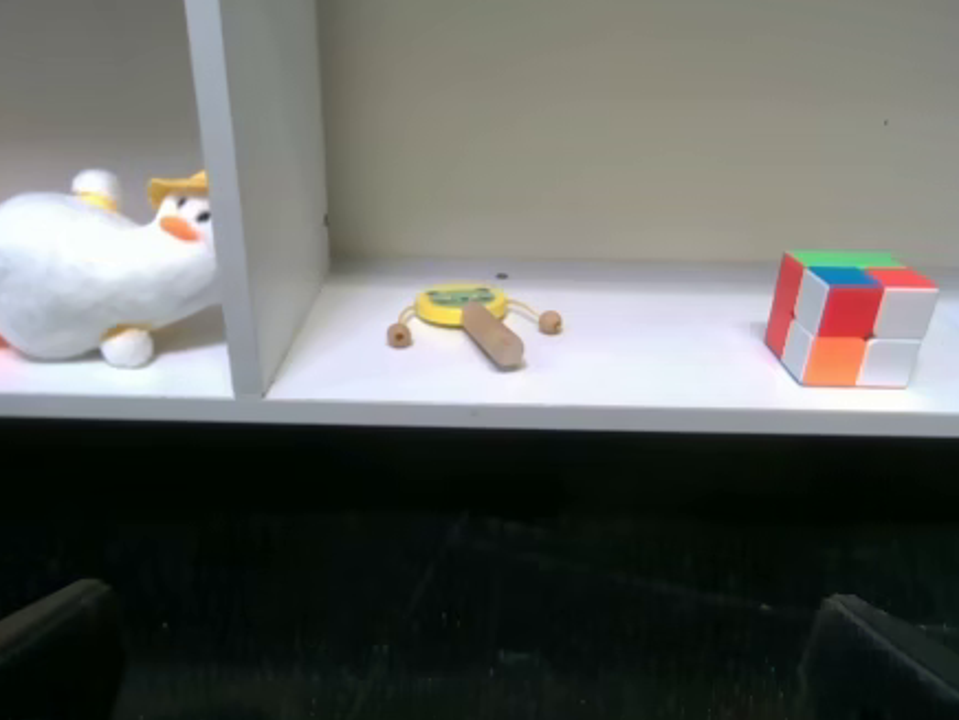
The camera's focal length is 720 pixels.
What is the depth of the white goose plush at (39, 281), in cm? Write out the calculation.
Physical size ≈ 7.4 cm
Opposite edges: (39, 194), (39, 357)
Size in the image = 357 - 194 = 163 px
Distance from the camera = focal length × physical size / size in the image = 720 × 7.4 / 163 = 32.7 cm
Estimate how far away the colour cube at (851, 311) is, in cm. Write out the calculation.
Physical size ≈ 6.3 cm
Opposite edges: (847, 386), (855, 254)
Size in the image = √((855 - 847)² + (386 - 254)²) = 132 px
Distance from the camera = focal length × physical size / size in the image = 720 × 6.3 / 132 = 34.4 cm
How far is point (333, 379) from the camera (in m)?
0.334
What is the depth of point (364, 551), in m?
0.361
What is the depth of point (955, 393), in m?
0.337
